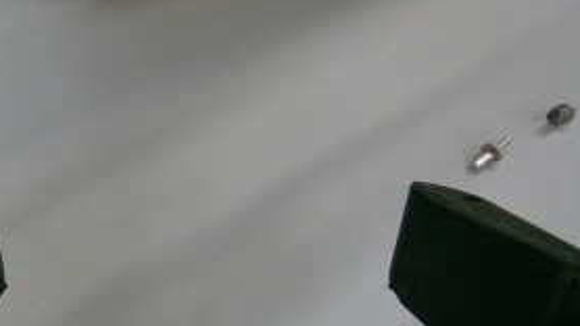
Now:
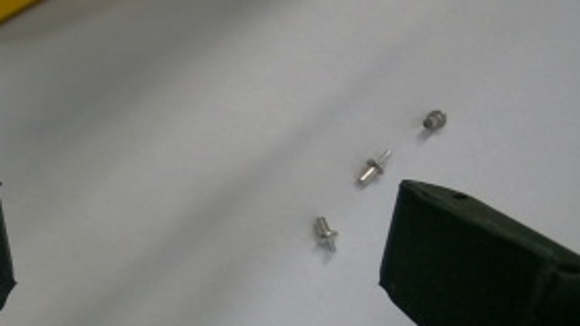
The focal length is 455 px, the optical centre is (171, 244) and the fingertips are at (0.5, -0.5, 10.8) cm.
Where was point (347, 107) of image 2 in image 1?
[460, 94]
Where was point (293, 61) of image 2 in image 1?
[402, 47]
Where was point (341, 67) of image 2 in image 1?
[455, 56]
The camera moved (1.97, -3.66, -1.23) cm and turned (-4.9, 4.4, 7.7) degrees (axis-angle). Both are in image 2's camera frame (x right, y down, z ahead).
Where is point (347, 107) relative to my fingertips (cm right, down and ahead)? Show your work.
In image 1: (460, 94)
Lens distortion: small
Without the rotation = (460, 94) rotated by (4.9, -4.4, -7.7) degrees = (398, 22)
Shift in y = 22 − 107 = -85 px
Pixels from centre = 22 − 244 = -222 px
Depth = (focal length × move down − pixels from centre × move ahead) ÷ shift = (455 × (-3.66) − (-222) × (-1.23)) ÷ (-85) = (-1665.3 − 273.06) ÷ (-85) = -1938.36 ÷ (-85) = 22.8 cm
Right of the camera = (x − centre x) × depth ÷ focal length = (347 − 171) × 22.8 ÷ 455 = 8.8 cm
Down from the camera = (y − centre y) × depth ÷ focal length = (107 − 244) × 22.8 ÷ 455 = -6.9 cm
Offset = (right, down, depth) − fingertips = (8.8, -6.9, 22.8) − (0.5, -0.5, 10.8) = (8.3, -6.4, 12.0) cm
Would the fingertips close on that exact spot? no
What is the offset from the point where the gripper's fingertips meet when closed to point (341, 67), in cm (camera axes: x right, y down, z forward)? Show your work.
In image 1: (455, 56)
Lens distortion: small
Without the rotation = (455, 56) rotated by (4.9, -4.4, -7.7) degrees = (390, -17)
Shift in y = -17 − 67 = -84 px
Pixels from centre = -17 − 244 = -261 px
Depth = (focal length × move down − pixels from centre × move ahead) ÷ shift = (455 × (-3.66) − (-261) × (-1.23)) ÷ (-84) = (-1665.3 − 321.03) ÷ (-84) = -1986.33 ÷ (-84) = 23.6 cm
Right of the camera = (x − centre x) × depth ÷ focal length = (341 − 171) × 23.6 ÷ 455 = 8.8 cm
Down from the camera = (y − centre y) × depth ÷ focal length = (67 − 244) × 23.6 ÷ 455 = -9.2 cm
Offset = (right, down, depth) − fingertips = (8.8, -9.2, 23.6) − (0.5, -0.5, 10.8) = (8.3, -8.7, 12.8) cm
Would the fingertips close on that exact spot? no
